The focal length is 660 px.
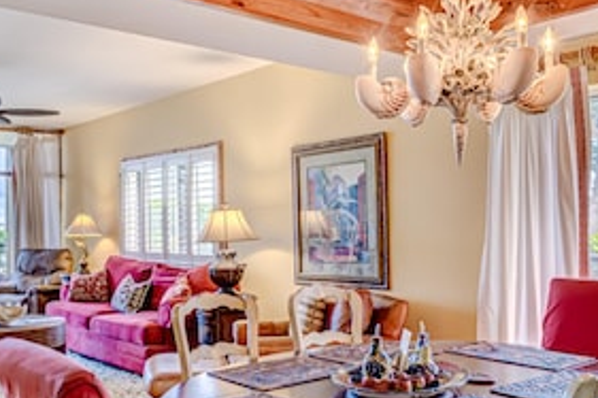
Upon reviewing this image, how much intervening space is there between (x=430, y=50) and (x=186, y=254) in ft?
15.6

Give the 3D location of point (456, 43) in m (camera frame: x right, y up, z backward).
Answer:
(0.55, 0.55, -2.39)

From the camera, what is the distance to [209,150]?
21.1ft

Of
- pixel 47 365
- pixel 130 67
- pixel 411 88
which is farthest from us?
pixel 130 67

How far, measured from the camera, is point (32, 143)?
8683 millimetres

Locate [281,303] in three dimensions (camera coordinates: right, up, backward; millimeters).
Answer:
(-166, -900, -5691)

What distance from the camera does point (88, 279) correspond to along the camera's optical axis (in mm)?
6909

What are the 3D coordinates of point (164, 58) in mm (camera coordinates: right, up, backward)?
(-1147, 1186, -5472)

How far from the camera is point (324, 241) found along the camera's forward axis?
17.4 feet

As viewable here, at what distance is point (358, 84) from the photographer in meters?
2.52

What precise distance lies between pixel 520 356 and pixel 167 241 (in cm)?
482

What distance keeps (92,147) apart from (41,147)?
0.91 metres

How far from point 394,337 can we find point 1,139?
650cm

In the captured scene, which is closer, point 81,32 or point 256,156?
point 81,32

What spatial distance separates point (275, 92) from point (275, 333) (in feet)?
7.05

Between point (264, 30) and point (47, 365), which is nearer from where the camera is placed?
point (47, 365)

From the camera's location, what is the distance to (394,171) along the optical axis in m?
4.79

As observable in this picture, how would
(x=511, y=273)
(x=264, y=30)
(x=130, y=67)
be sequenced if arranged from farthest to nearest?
(x=130, y=67)
(x=511, y=273)
(x=264, y=30)

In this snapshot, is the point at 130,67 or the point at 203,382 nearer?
the point at 203,382

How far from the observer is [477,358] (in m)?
2.76

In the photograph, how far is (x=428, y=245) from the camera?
460 cm

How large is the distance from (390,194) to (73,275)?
4.28m

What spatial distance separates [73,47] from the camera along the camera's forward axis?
5.08 metres
